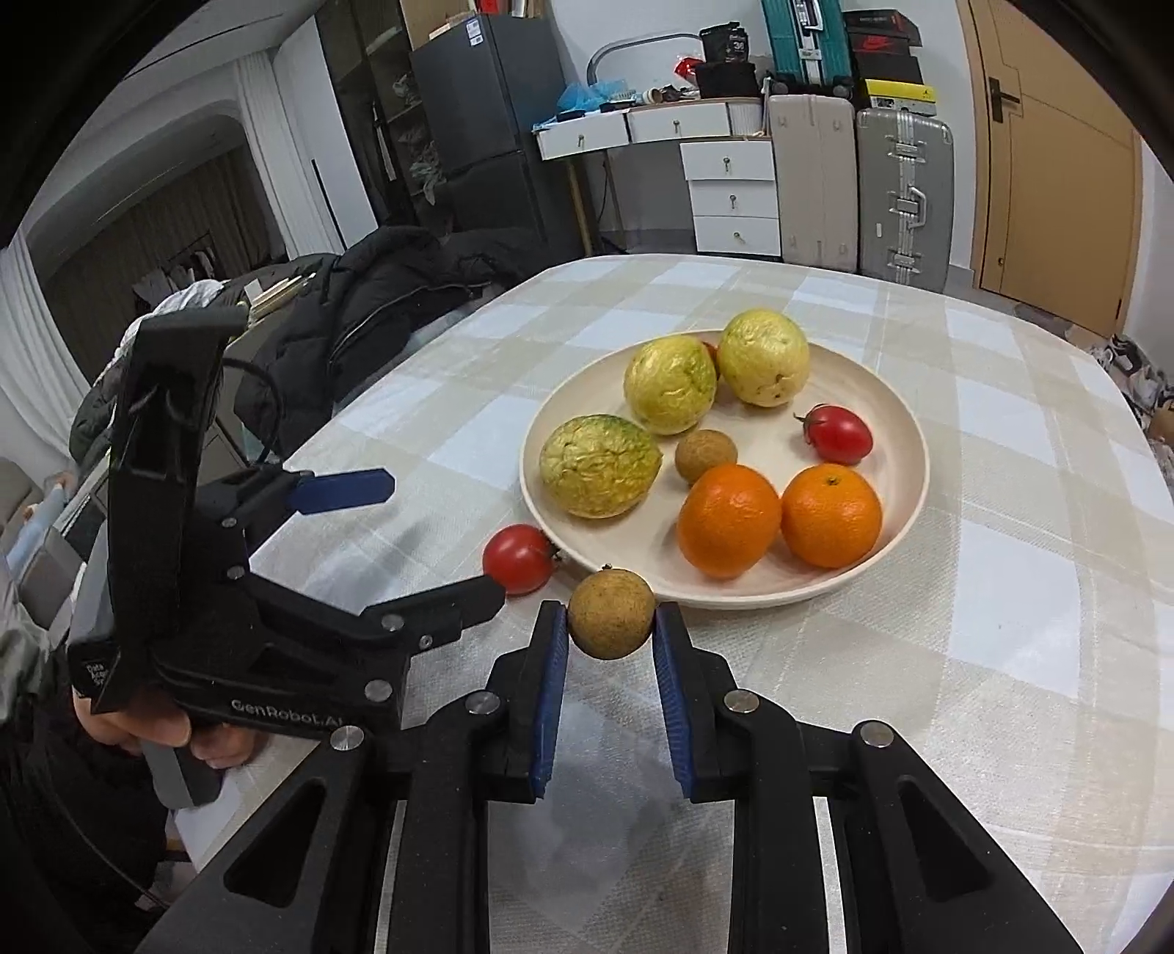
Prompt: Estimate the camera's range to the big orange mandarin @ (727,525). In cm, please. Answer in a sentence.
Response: The camera sees the big orange mandarin @ (727,525) at a depth of 16.2 cm.

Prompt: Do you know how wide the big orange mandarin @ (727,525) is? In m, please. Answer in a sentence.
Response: For the big orange mandarin @ (727,525), the width is 0.037 m.

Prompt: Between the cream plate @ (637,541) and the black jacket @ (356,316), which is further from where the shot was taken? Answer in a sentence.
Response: Of the black jacket @ (356,316) and the cream plate @ (637,541), the one farther from the camera is the black jacket.

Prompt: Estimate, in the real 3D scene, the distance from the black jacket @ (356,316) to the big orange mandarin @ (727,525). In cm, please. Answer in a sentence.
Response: Measured in 3D, the distance from the black jacket @ (356,316) to the big orange mandarin @ (727,525) is 74.5 cm.

